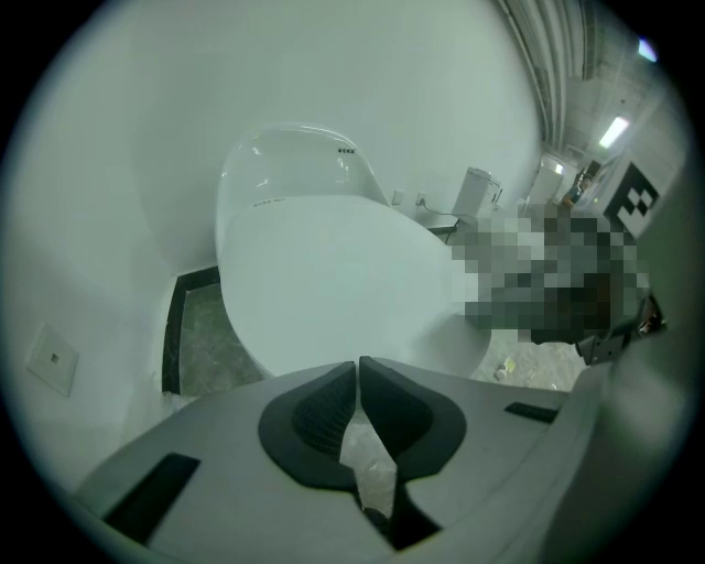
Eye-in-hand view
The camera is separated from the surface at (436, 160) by 89.2 cm.
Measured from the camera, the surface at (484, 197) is 73.1 cm away.
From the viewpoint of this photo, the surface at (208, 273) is 61.8 cm away.
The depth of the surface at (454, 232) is 105.3 cm.
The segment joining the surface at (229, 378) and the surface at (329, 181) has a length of 65.3 cm.
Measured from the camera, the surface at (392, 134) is 66.1 cm away.
